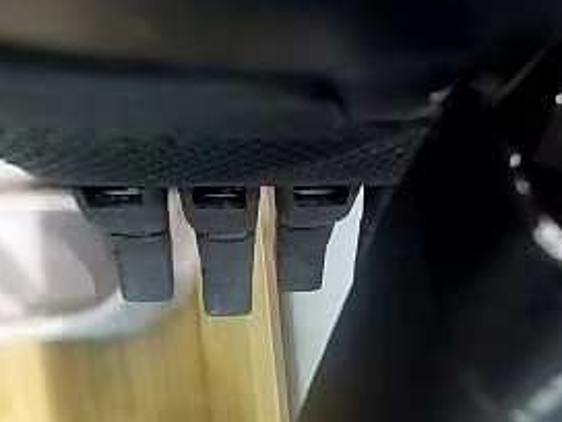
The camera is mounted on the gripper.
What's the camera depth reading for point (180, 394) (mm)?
490

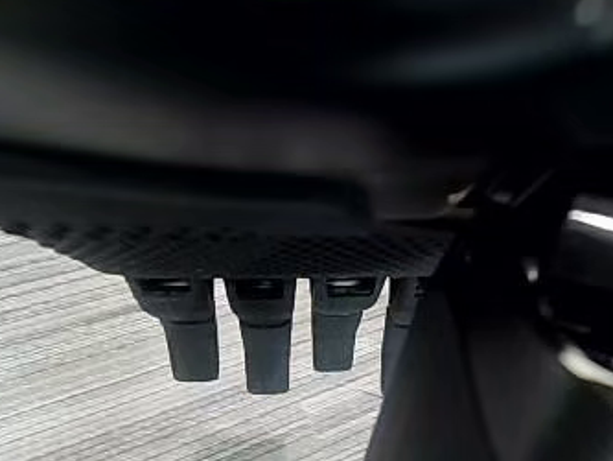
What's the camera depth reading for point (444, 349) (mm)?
62

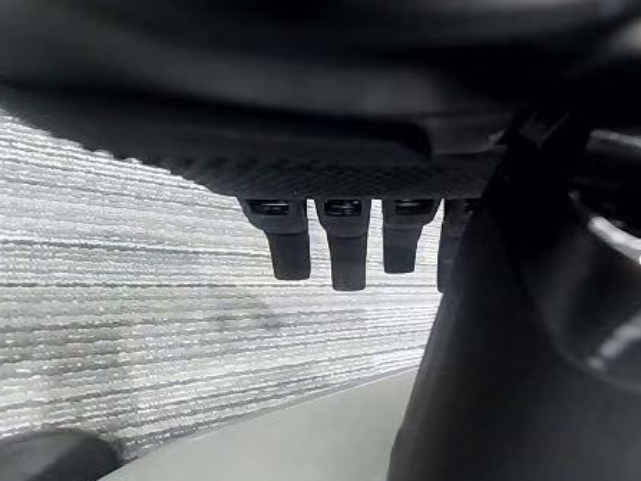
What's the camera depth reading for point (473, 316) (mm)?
63

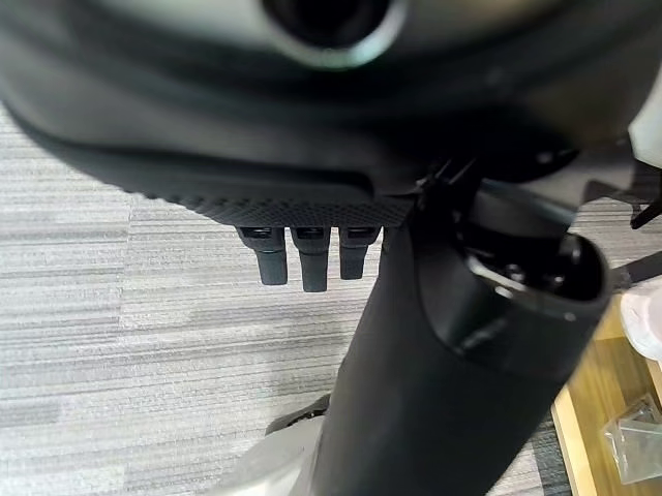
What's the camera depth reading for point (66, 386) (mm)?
489

